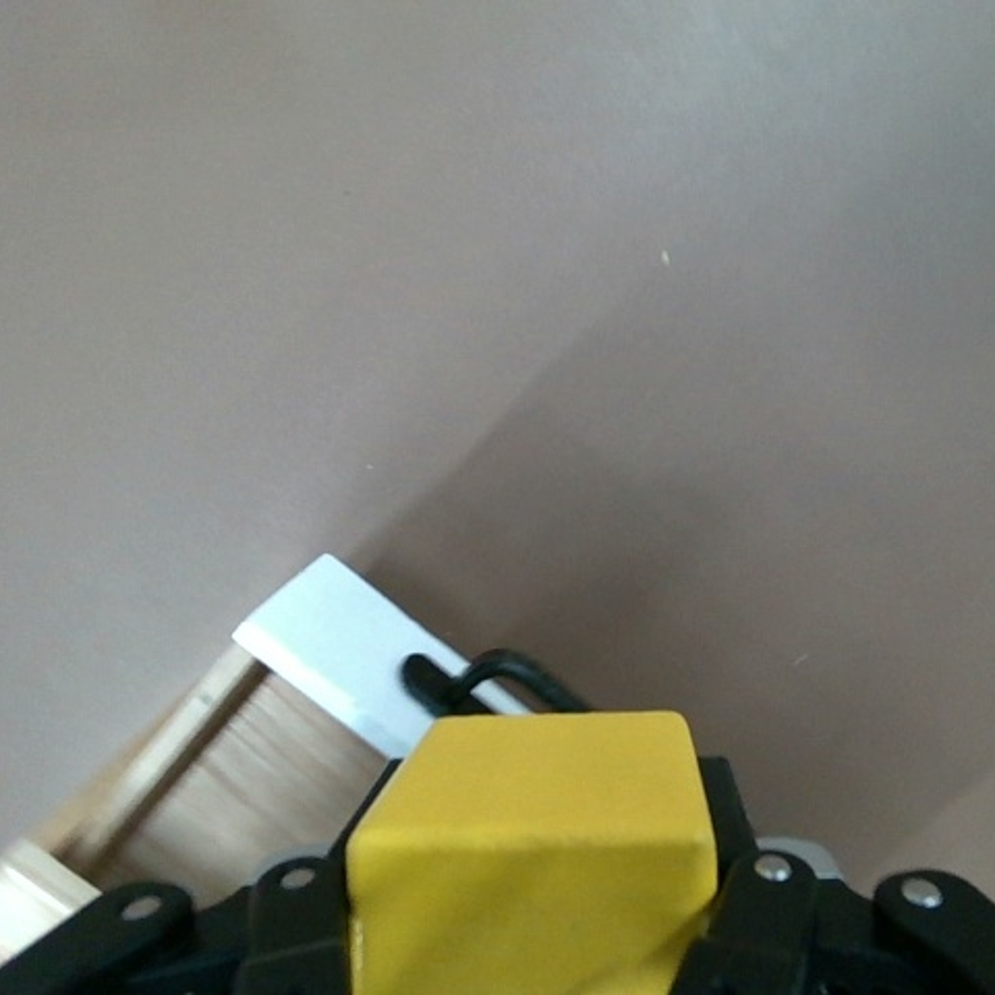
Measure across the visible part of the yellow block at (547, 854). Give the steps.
Actual size ≈ 4.9 cm
Edge pixels: (349, 854), (714, 854)
Apparent size = 714 − 349 = 365 px
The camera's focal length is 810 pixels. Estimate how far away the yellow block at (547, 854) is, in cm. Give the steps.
Distance from the camera = focal length × actual size ÷ apparent size = 810 × 4.9 ÷ 365 = 10.9 cm
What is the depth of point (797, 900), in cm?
10.6
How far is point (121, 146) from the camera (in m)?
0.410
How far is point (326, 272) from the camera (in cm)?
42.2
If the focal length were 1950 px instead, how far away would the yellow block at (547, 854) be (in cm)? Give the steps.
Distance from the camera = focal length × actual size ÷ apparent size = 1950 × 4.9 ÷ 365 = 26.2 cm
